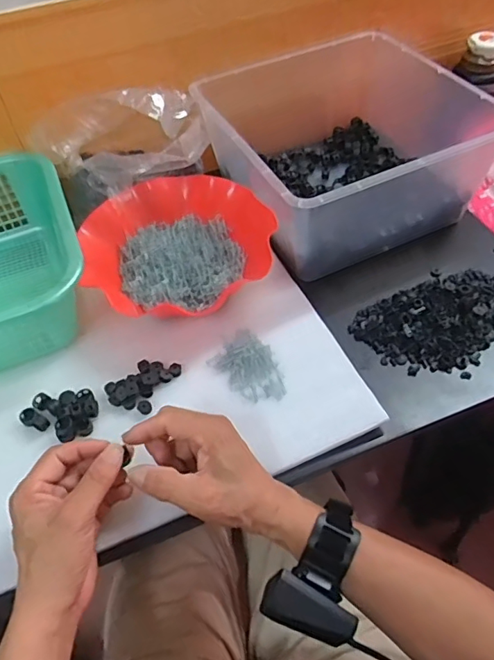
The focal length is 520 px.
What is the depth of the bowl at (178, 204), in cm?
61.1
